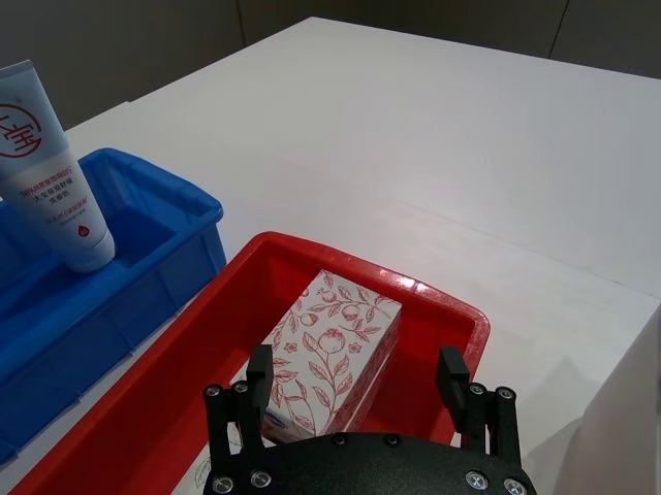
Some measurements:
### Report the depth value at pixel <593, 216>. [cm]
45.6 centimetres

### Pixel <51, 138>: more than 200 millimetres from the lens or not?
Yes

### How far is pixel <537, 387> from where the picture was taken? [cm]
32.0 centimetres

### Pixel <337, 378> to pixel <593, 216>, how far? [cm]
38.4 centimetres

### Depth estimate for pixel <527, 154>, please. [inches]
20.6 inches

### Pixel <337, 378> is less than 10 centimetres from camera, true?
No

